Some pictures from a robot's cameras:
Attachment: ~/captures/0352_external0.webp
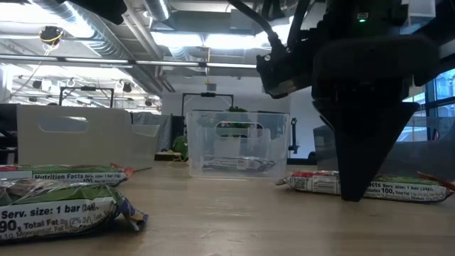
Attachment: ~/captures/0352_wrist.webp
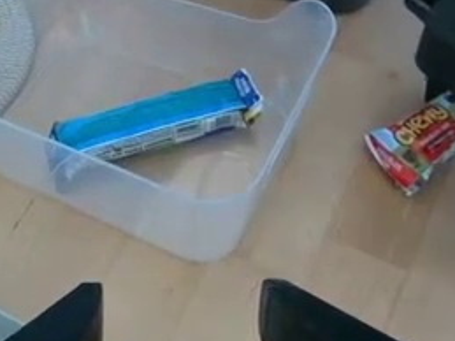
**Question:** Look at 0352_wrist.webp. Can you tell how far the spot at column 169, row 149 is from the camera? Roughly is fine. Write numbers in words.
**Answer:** thirty-six centimetres

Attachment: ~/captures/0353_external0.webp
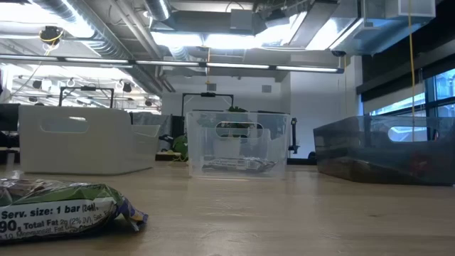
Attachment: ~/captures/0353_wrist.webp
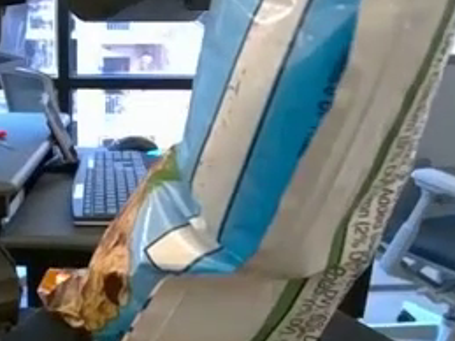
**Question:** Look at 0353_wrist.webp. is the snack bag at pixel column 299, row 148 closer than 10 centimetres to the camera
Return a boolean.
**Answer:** true

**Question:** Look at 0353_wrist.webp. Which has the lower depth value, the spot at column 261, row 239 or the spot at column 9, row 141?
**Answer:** the spot at column 261, row 239

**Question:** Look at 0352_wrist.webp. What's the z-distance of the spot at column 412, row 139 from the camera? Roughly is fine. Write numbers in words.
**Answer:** thirty-six centimetres

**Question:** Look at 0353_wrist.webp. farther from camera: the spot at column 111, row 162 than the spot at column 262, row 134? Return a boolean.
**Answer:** true

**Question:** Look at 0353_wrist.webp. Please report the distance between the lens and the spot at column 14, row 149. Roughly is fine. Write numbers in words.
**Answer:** one hundred nine centimetres

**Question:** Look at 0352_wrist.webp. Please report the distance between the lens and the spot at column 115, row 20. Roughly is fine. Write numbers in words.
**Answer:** forty centimetres

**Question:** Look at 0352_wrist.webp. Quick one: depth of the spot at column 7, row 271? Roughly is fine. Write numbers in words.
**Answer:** thirty-one centimetres

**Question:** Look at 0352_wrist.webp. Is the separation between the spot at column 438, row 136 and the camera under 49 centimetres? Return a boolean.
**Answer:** true

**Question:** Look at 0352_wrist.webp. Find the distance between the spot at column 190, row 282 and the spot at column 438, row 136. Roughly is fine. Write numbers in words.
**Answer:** sixteen centimetres

